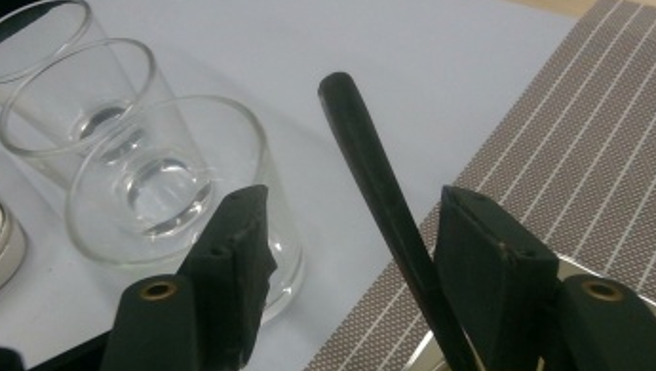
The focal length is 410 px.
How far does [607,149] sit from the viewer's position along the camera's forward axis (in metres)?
0.214

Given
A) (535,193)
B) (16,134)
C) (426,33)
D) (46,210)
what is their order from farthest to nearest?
(426,33) → (46,210) → (535,193) → (16,134)

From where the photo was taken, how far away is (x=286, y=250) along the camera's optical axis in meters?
0.196

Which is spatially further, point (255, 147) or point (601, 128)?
point (601, 128)

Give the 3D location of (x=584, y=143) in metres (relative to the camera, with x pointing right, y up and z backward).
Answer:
(0.133, 0.022, -0.218)

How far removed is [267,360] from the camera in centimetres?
18.1

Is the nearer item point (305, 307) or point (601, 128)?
point (305, 307)

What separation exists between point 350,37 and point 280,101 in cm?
7.7

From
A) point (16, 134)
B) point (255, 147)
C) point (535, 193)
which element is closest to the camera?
point (255, 147)

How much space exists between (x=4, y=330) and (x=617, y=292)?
10.51 inches

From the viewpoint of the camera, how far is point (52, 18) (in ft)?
0.783

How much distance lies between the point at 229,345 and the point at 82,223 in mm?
93

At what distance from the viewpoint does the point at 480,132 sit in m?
0.234

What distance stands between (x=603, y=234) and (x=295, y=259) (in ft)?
0.462

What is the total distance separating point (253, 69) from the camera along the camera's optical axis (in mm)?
301

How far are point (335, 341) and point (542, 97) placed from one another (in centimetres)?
17.9

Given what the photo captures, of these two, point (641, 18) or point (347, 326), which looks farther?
point (641, 18)

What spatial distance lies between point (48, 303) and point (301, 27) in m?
0.250

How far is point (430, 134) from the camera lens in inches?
9.42

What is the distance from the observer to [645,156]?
208 millimetres

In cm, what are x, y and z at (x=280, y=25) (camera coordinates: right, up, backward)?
(-3.8, 12.7, -32.7)

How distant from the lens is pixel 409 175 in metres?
0.225

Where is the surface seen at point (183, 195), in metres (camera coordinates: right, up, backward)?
(-0.076, -0.005, -0.214)
